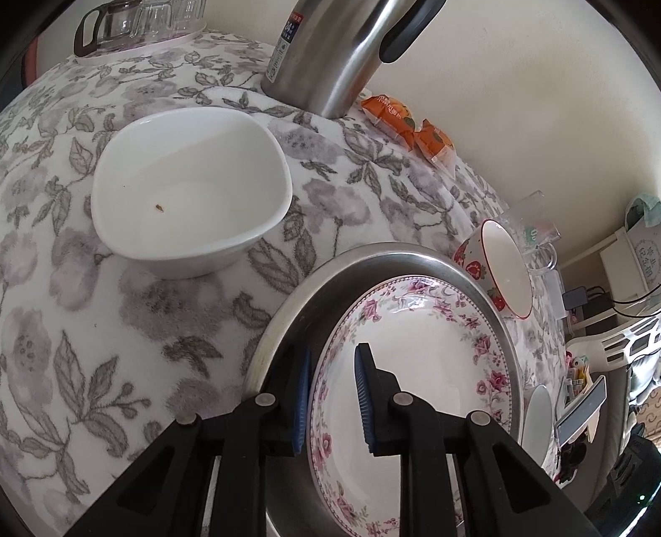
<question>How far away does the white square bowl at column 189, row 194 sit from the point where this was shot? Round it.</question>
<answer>17 centimeters.</answer>
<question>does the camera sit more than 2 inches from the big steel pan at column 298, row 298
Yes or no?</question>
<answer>Yes.</answer>
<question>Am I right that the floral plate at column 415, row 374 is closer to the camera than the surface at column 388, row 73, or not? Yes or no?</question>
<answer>Yes.</answer>
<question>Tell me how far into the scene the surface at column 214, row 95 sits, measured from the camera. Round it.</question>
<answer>22 centimeters.</answer>
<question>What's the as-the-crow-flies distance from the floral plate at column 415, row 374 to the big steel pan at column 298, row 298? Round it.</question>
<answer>11 centimeters.</answer>
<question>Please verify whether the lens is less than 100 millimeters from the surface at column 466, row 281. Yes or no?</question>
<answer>No.</answer>
